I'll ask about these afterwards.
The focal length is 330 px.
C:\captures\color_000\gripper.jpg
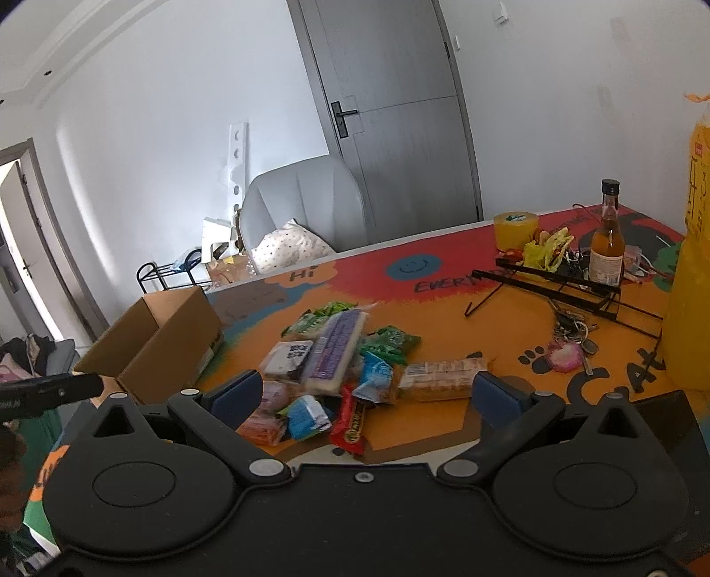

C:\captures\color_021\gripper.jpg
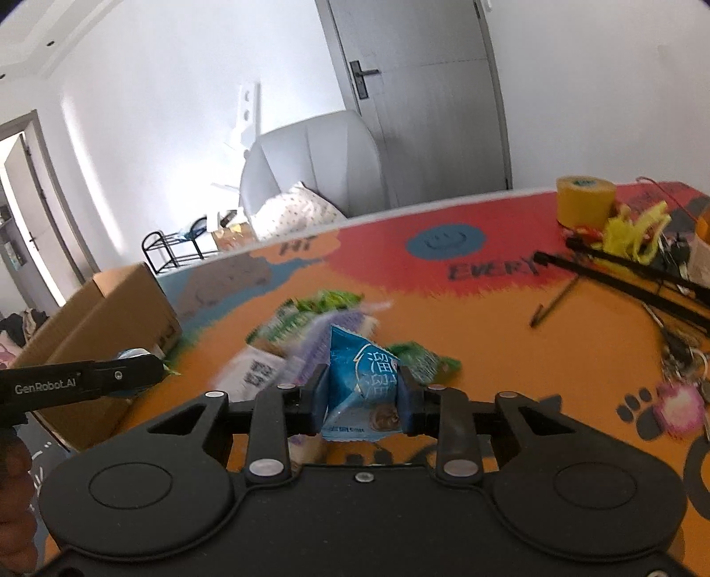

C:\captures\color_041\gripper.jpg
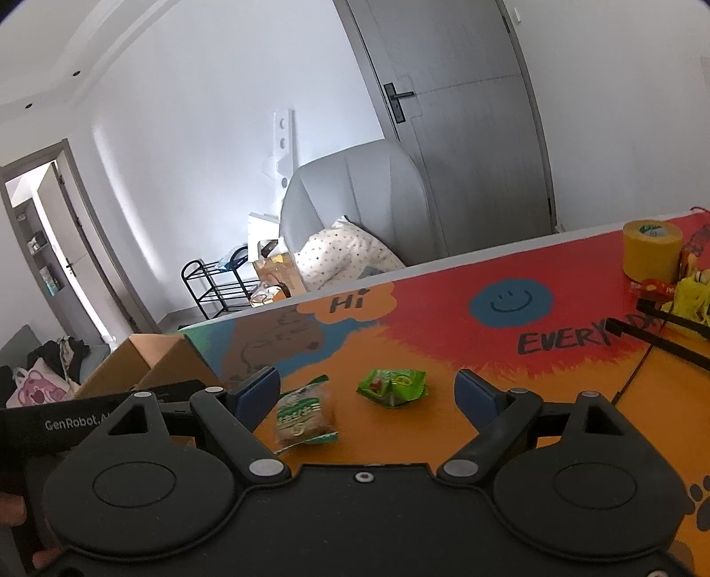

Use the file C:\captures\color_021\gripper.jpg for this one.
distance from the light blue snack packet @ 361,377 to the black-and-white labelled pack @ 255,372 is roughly 13.4 centimetres
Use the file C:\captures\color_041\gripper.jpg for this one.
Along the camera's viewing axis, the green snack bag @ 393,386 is 26.4 centimetres out.
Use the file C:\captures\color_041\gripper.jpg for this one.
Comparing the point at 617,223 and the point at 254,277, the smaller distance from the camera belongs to the point at 617,223.
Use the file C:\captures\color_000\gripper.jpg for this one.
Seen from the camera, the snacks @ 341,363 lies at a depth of 34.4 centimetres.
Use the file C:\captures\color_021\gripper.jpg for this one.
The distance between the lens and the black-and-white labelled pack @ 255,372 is 23.3 centimetres.
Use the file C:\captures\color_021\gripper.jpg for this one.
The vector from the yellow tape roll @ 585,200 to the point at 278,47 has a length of 188.0 centimetres.
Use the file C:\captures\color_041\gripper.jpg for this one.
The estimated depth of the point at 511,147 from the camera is 159.8 centimetres.
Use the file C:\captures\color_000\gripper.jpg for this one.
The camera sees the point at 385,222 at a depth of 215.7 centimetres.
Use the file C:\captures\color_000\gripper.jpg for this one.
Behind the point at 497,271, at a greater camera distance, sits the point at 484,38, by 60.1 centimetres.
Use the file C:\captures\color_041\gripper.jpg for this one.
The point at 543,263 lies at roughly 38.2 centimetres from the camera.
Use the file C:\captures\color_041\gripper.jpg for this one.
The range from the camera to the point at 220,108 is 172.1 centimetres.
